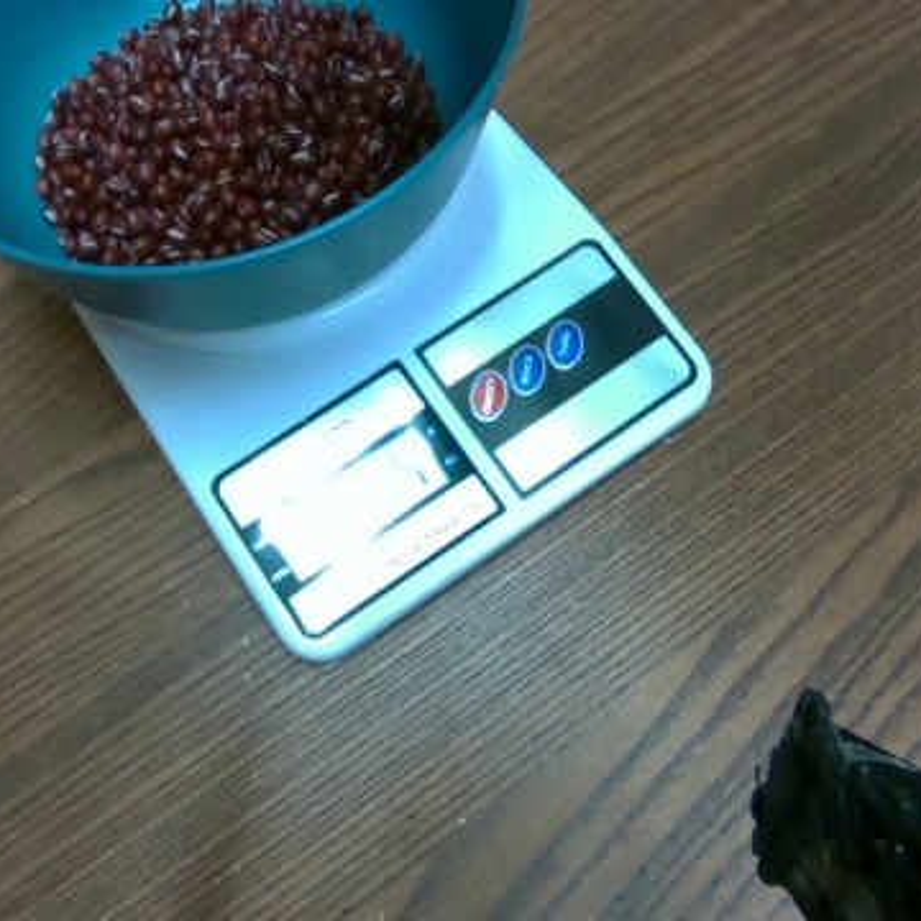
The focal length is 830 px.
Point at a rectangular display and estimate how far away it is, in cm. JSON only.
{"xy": [359, 495], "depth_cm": 24.4}
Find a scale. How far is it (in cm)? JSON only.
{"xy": [379, 431], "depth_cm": 24.9}
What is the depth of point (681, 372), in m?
0.252
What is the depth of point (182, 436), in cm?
25.1
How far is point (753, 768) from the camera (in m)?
0.229
